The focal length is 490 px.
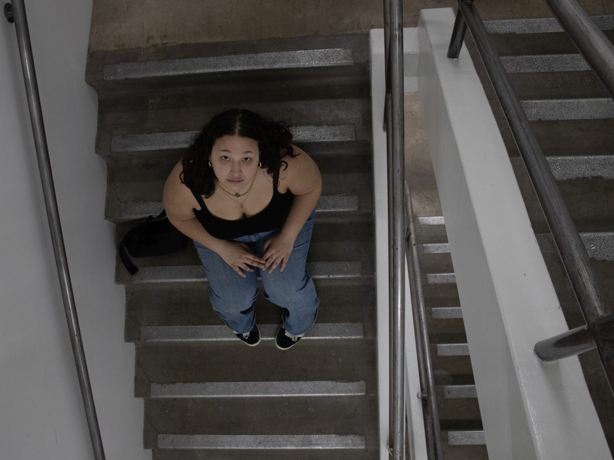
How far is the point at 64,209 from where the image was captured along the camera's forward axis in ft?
6.78

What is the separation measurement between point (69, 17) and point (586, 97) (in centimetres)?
214

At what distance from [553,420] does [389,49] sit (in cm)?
113

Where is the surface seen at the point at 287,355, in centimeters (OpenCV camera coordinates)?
(-10, 65, 255)

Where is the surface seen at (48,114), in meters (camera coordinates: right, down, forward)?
(-1.06, -0.47, 2.00)

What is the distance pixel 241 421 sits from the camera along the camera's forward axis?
2.61m

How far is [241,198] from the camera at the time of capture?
191 centimetres

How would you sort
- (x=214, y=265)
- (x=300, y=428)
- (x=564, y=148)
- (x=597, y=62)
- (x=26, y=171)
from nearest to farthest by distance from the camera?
(x=597, y=62) < (x=564, y=148) < (x=26, y=171) < (x=214, y=265) < (x=300, y=428)

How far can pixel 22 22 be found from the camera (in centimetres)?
167

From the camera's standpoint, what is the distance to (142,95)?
2.41m

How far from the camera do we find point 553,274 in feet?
3.91

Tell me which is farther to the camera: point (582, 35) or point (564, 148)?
point (564, 148)

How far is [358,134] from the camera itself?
2282 mm

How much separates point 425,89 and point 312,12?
2.52 feet

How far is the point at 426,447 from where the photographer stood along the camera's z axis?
7.07 ft

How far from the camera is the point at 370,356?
2.49 meters

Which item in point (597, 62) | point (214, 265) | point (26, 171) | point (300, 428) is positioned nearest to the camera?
point (597, 62)

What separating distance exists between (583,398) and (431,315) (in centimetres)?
190

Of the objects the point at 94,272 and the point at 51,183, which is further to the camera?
the point at 94,272

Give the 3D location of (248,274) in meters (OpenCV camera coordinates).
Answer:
(-0.26, 0.20, 2.17)

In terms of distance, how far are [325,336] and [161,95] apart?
4.67 ft

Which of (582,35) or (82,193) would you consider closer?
(582,35)

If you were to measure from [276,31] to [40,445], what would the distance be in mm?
2019
